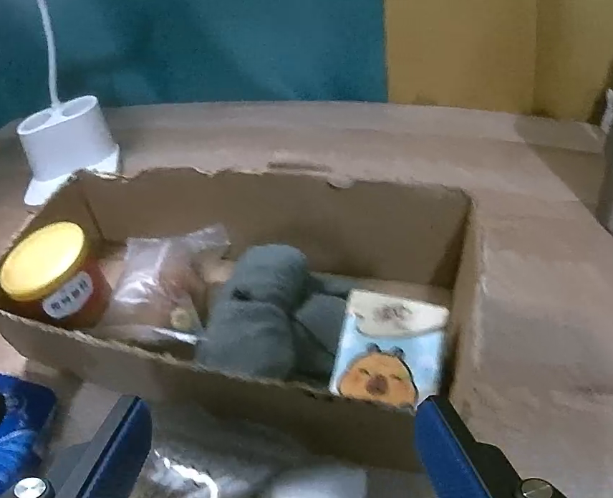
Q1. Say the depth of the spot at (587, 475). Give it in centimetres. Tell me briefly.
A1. Maybe 15.6 cm.

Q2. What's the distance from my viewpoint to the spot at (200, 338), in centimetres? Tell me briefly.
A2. Somewhere near 20.5 cm.

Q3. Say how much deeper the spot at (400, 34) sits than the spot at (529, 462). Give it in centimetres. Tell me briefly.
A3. by 24.2 cm

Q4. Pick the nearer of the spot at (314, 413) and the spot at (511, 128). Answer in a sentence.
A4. That's the spot at (314, 413).

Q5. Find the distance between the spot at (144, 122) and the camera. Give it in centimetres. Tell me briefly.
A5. 50.4 cm, roughly.

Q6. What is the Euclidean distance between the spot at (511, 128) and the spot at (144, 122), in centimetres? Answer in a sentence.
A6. My estimate is 42.3 cm.

